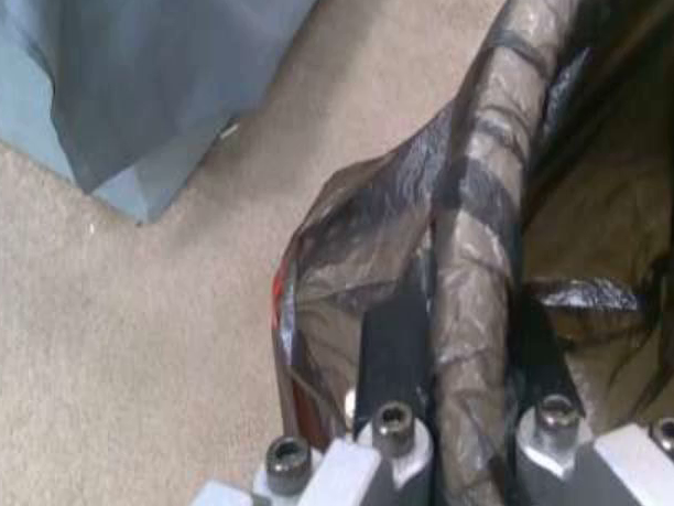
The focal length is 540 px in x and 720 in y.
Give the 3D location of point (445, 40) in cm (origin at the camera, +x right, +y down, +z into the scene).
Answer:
(13.9, -20.1, 67.7)

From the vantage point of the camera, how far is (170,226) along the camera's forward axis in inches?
20.55

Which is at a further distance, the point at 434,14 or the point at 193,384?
the point at 434,14

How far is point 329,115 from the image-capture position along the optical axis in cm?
60.1

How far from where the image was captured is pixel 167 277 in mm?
492

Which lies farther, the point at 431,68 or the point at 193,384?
the point at 431,68

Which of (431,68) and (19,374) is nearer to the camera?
(19,374)

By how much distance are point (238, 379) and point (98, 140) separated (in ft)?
0.570

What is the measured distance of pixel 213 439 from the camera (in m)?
0.424

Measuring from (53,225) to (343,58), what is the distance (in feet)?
1.086

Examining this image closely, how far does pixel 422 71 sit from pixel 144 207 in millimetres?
335

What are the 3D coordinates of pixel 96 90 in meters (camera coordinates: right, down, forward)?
(-0.134, -0.068, 0.323)

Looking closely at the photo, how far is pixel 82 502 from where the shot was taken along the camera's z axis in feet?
1.306

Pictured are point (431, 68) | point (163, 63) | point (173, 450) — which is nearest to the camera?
point (163, 63)

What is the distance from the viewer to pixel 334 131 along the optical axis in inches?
23.21

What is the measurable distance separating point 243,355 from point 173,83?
0.593ft

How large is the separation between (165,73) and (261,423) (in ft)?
0.683

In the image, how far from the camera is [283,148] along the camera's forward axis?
57.3 cm

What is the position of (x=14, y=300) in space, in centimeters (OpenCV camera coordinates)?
(-26.1, 3.0, 47.1)

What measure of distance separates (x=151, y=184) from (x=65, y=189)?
0.333ft

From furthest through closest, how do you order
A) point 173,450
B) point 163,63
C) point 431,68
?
1. point 431,68
2. point 173,450
3. point 163,63

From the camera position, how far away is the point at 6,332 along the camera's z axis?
45.7 centimetres

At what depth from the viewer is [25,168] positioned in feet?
1.775
